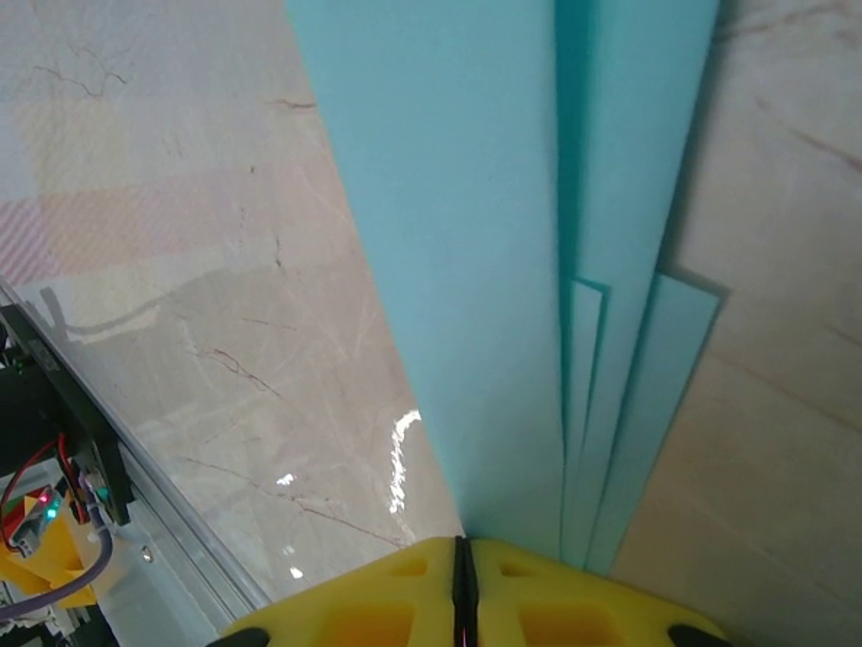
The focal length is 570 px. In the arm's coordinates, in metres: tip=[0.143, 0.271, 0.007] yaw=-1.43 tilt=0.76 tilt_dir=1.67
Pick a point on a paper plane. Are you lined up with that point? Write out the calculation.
Paper plane: pixel (465, 262)
Spot straight below the gripper: (476, 558)
Offset right in the image ~ -0.001 m
Offset up in the image ~ 0.050 m
Image right, in the arm's axes = (cos(yaw), sin(yaw)) = (cos(-1.43), sin(-1.43)) = (0.140, -0.990)
Image up, in the arm's axes = (-sin(yaw), cos(yaw)) = (0.990, 0.140)
Move = offset right * image right + offset up * image up = -0.001 * (0.140, -0.990) + 0.050 * (0.990, 0.140) = (0.049, 0.008) m
New position = tip + move = (0.143, 0.271) + (0.049, 0.008) = (0.192, 0.279) m
Distance to move = sqrt(0.049**2 + 0.008**2) = 0.050 m
Lined up (within 0.02 m)? 0.050 >= 0.02, so no
